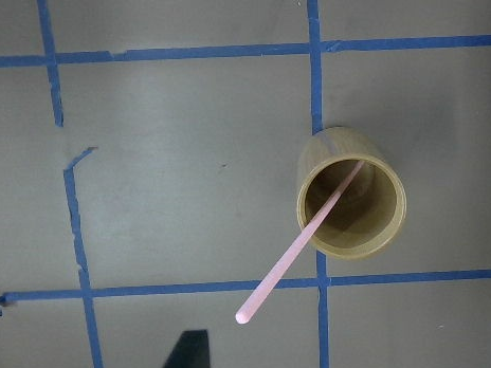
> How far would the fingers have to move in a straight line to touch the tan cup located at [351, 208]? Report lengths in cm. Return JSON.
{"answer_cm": 30.1}
